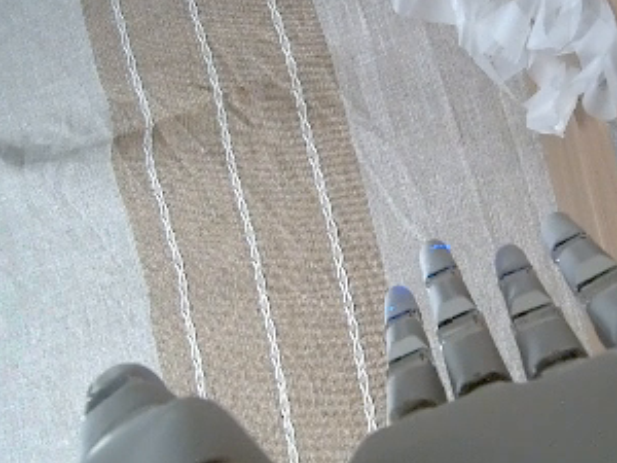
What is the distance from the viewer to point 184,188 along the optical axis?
0.676 meters

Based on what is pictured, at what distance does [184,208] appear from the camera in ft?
2.210

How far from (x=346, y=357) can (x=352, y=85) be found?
0.320 meters

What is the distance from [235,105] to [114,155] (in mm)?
182

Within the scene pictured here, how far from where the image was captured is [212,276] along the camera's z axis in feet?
2.134

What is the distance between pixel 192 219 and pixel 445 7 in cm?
47.2

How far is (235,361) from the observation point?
627 millimetres

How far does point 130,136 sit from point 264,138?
0.644 feet

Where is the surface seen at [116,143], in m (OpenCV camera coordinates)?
(-0.249, -0.108, 0.727)

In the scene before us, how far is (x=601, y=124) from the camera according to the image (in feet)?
0.918

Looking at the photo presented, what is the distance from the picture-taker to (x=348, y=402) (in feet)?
1.854

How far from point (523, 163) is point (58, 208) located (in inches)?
24.90

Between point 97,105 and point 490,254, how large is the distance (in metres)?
0.582

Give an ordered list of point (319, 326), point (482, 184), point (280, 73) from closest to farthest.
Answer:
point (482, 184), point (319, 326), point (280, 73)

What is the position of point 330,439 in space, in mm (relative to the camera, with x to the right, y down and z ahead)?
(29, 239, 568)

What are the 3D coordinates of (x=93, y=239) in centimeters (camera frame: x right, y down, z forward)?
(-27.9, 1.4, 72.2)

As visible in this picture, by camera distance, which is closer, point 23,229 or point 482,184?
point 482,184

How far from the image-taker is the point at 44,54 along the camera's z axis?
799 millimetres

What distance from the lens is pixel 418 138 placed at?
1.859 ft

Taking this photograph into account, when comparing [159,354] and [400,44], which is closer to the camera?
[400,44]

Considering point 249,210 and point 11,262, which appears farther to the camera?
point 11,262

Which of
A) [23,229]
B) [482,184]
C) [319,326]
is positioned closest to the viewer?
[482,184]

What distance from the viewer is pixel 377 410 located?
1.807ft
